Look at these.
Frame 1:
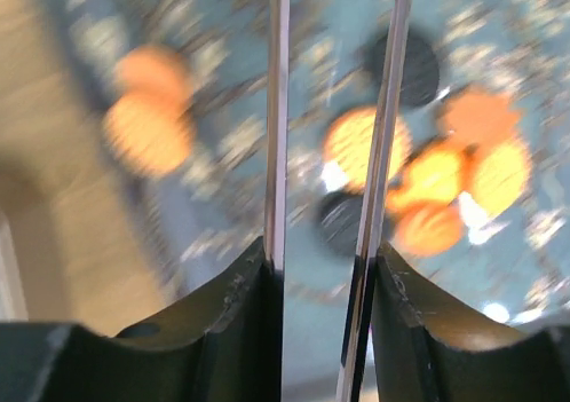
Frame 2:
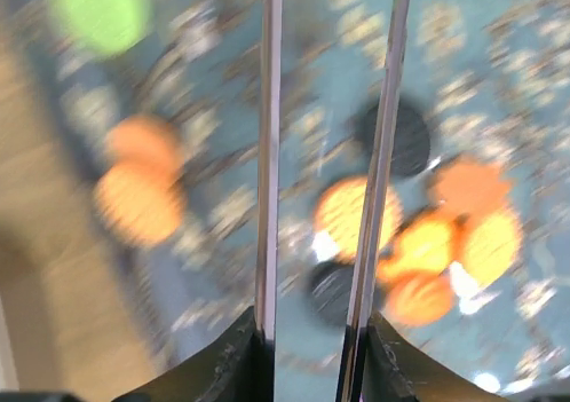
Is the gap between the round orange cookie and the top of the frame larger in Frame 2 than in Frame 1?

yes

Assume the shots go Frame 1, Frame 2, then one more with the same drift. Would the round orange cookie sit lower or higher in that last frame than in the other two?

lower

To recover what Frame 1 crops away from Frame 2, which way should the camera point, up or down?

up

